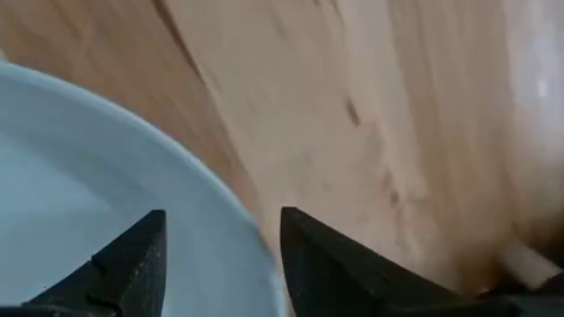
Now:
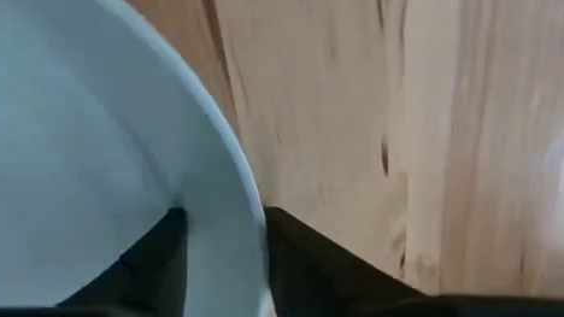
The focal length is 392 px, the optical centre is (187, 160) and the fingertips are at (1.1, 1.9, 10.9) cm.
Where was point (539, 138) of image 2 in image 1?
[483, 62]
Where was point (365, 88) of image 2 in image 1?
[318, 56]
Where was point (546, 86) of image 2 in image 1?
[475, 15]
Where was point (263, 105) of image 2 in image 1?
[233, 90]
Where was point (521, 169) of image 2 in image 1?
[476, 93]
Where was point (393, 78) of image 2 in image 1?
[338, 41]
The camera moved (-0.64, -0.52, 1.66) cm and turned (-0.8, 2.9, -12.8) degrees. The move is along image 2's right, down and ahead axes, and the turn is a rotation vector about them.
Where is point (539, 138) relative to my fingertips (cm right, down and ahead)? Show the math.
In image 1: (483, 62)
Lens distortion: small
With the camera's turn undone = (483, 62) rotated by (0.8, -2.9, 12.8) degrees = (468, 124)
Parallax in x = 468 - 539 = -71 px
Pixels from centre = 468 - 187 = 281 px
Depth = (focal length * move right - pixels from centre * move ahead) / parallax = (392 * (-0.64) - 281 * 1.66) / (-71) = (-250.88 - 466.46) / (-71) = -717.34 / (-71) = 10.1 cm
Right of the camera = (x - centre x) * depth / focal length = (539 - 187) * 10.1 / 392 = 9.1 cm
Down from the camera = (y - centre y) * depth / focal length = (138 - 160) * 10.1 / 392 = -0.6 cm
From the fingertips = (right, down, depth) - fingertips = (9.1, -0.6, 10.1) - (1.1, 1.9, 10.9) = (8.0, -2.5, -0.8) cm
Between the fingers? no
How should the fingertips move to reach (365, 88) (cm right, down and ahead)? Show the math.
In image 1: (318, 56)
Lens distortion: small
With the camera's turn undone = (318, 56) rotated by (0.8, -2.9, 12.8) degrees = (317, 81)
Parallax in x = 317 - 365 = -48 px
Pixels from centre = 317 - 187 = 130 px
Depth = (focal length * move right - pixels from centre * move ahead) / parallax = (392 * (-0.64) - 130 * 1.66) / (-48) = (-250.88 - 215.8) / (-48) = -466.68 / (-48) = 9.7 cm
Right of the camera = (x - centre x) * depth / focal length = (365 - 187) * 9.7 / 392 = 4.4 cm
Down from the camera = (y - centre y) * depth / focal length = (88 - 160) * 9.7 / 392 = -1.8 cm
From the fingertips = (right, down, depth) - fingertips = (4.4, -1.8, 9.7) - (1.1, 1.9, 10.9) = (3.3, -3.7, -1.2) cm
Between the fingers? no
